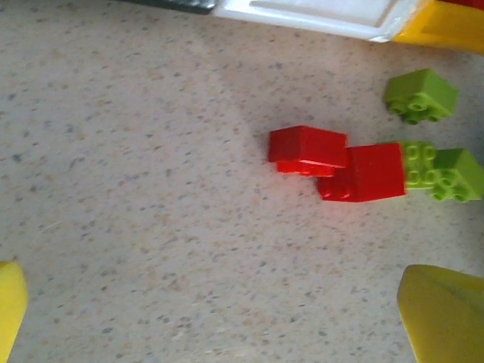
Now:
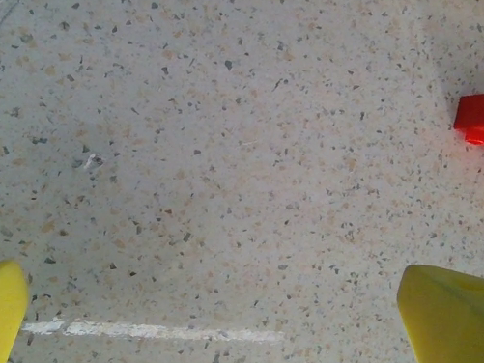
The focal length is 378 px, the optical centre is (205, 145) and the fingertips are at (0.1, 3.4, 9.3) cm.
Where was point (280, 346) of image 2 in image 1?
out of view
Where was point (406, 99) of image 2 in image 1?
[212, 147]
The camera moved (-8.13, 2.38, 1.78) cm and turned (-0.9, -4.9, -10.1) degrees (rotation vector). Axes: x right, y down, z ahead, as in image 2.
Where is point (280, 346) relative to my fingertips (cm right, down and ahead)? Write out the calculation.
In image 1: out of view, so can't triangulate
Depth ≈ 16.7 cm
Right of the camera = (x - centre x) · depth / focal length = (280 - 205) · 16.7 / 378 = 3.3 cm
Down from the camera = (y - centre y) · depth / focal length = (346 - 145) · 16.7 / 378 = 8.9 cm
Offset = (right, down, depth) - fingertips = (3.3, 8.9, 16.7) - (0.1, 3.4, 9.3) = (3.2, 5.5, 7.4) cm
Between the fingers? no
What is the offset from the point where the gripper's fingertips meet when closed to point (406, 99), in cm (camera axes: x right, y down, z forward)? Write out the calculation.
In image 1: (212, 147)
Lens distortion: small
With the camera's turn undone = (212, 147) rotated by (0.9, 4.9, 10.1) degrees = (244, 145)
Disparity in x = 244 - 406 = -162 px
Pixels from centre = 244 - 205 = 39 px
Depth = (focal length · move right - pixels from centre · move ahead) / disparity = (378 · (-8.13) - 39 · 1.78) / (-162) = (-3073.14 - 69.42) / (-162) = -3142.56 / (-162) = 19.4 cm
Right of the camera = (x - centre x) · depth / focal length = (406 - 205) · 19.4 / 378 = 10.3 cm
Down from the camera = (y - centre y) · depth / focal length = (99 - 145) · 19.4 / 378 = -2.4 cm
Offset = (right, down, depth) - fingertips = (10.3, -2.4, 19.4) - (0.1, 3.4, 9.3) = (10.2, -5.8, 10.1) cm
Between the fingers? no
